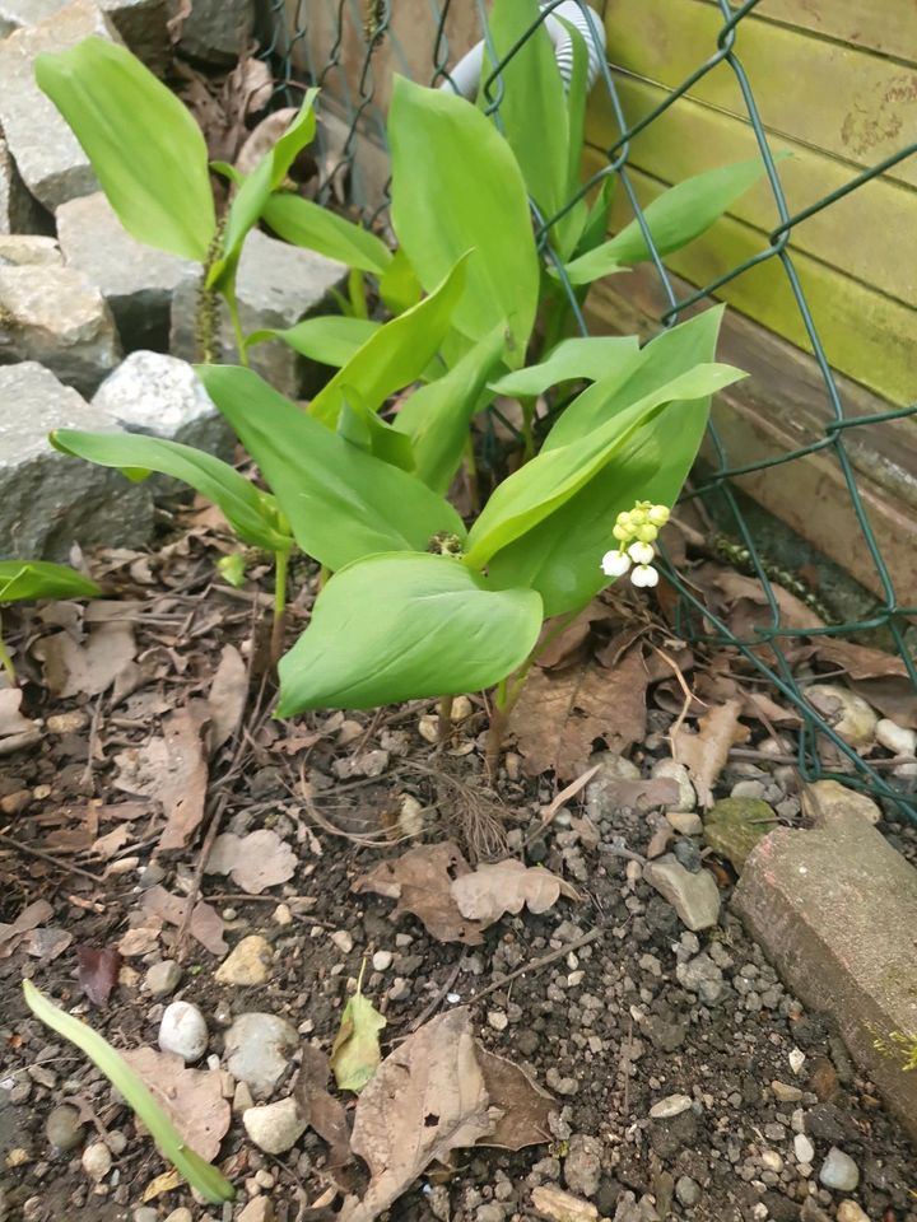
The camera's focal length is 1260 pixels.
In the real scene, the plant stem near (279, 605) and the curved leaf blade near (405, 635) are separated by 170 mm, point to point.
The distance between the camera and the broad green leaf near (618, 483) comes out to 479 mm.
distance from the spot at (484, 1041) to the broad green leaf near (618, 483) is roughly 220 mm
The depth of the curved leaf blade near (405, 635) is 420 mm.
